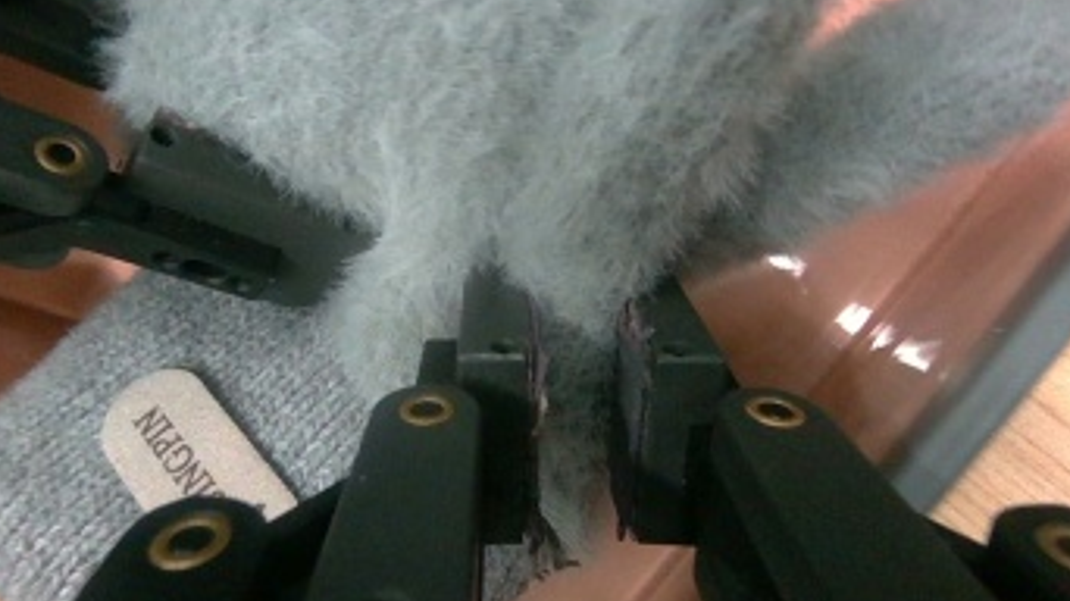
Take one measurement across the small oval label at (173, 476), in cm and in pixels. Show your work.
True span ≈ 1.9 cm
Edge pixels: (138, 505), (235, 426)
Span in pixels = √((235 − 138)² + (505 − 426)²) = 125 px
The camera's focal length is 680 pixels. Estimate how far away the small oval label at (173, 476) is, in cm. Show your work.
Distance = focal length × true span / span in pixels = 680 × 1.9 / 125 = 10.3 cm
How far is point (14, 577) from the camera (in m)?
0.101
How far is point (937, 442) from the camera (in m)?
0.144
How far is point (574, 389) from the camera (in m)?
0.091
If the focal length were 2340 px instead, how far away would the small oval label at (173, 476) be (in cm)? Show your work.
Distance = focal length × true span / span in pixels = 2340 × 1.9 / 125 = 35.6 cm
